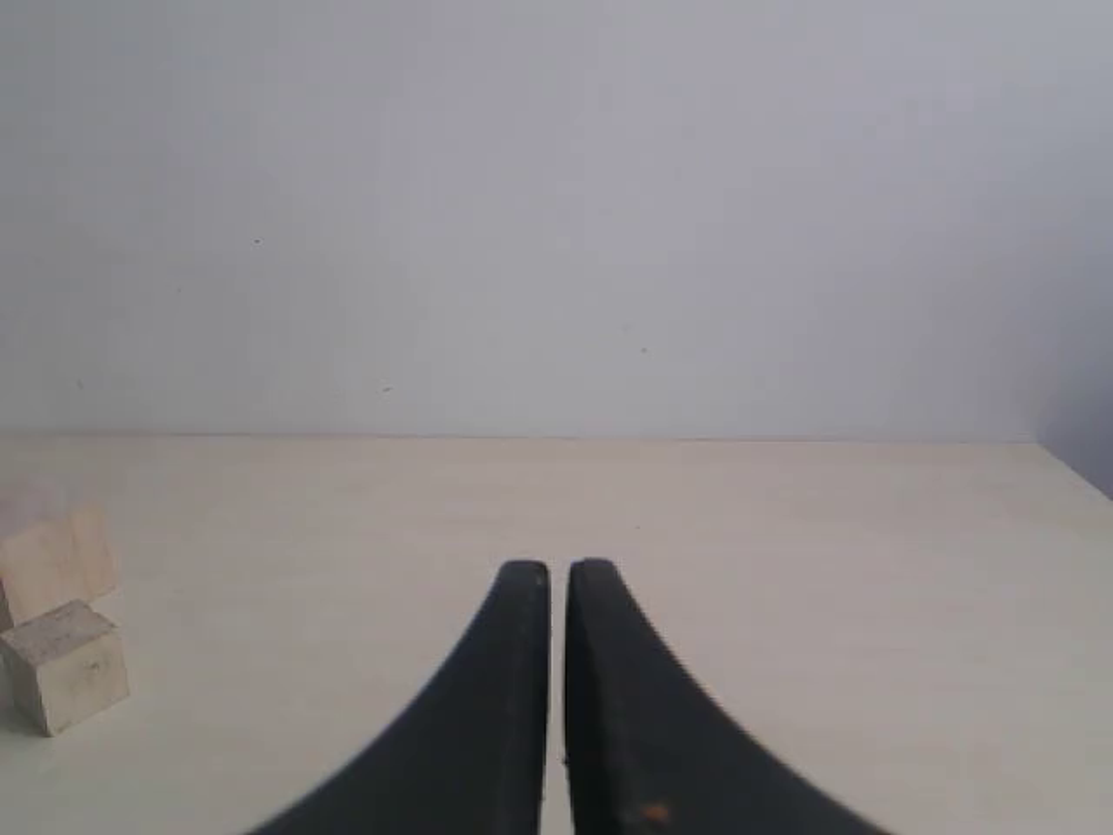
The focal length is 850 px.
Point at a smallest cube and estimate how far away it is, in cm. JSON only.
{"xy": [66, 665], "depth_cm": 39.9}
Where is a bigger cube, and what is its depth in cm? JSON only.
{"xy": [56, 555], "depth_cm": 48.1}
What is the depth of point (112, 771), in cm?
38.1
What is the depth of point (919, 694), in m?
0.439
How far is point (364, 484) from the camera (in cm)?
62.4
